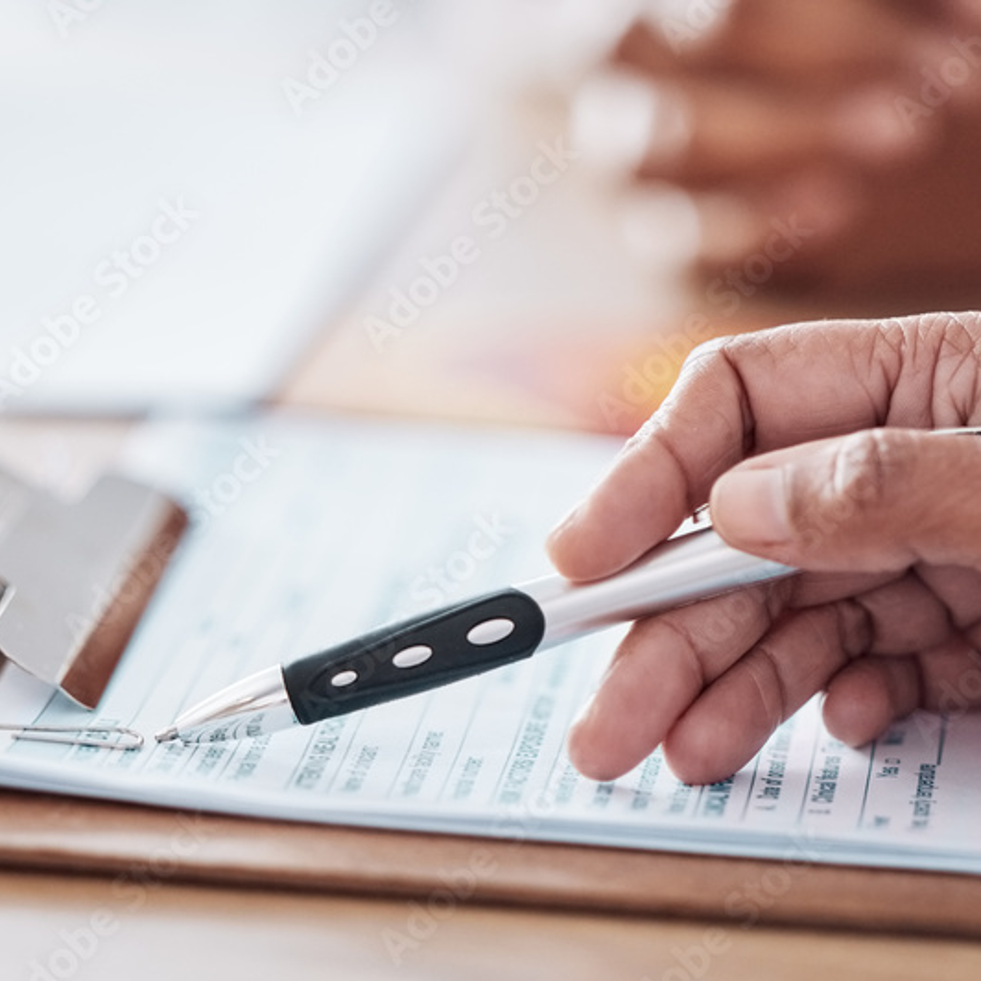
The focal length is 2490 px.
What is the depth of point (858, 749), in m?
0.386
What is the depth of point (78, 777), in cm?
36.9
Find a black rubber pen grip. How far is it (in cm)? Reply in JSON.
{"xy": [415, 655], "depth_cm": 37.4}
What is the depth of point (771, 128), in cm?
55.6
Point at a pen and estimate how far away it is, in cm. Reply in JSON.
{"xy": [472, 635], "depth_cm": 37.5}
